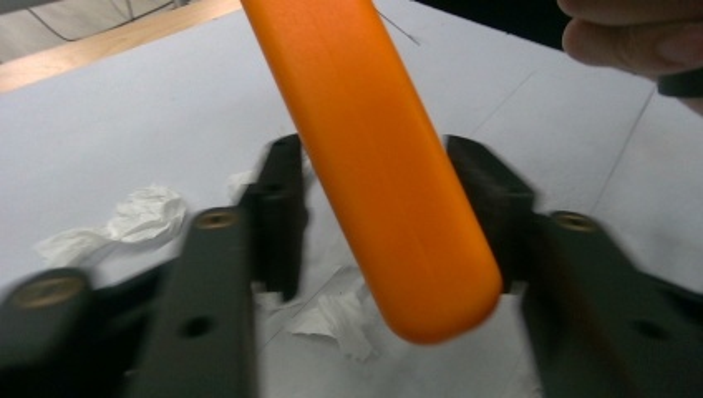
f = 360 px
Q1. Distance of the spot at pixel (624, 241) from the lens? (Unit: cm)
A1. About 21 cm.

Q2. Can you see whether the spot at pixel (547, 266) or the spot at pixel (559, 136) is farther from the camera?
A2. The spot at pixel (559, 136) is deeper.

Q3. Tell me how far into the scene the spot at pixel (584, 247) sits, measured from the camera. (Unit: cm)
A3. It's about 7 cm away.

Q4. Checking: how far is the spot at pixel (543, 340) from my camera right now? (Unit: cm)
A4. Depth: 7 cm.

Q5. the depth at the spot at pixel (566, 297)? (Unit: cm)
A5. 7 cm, roughly.

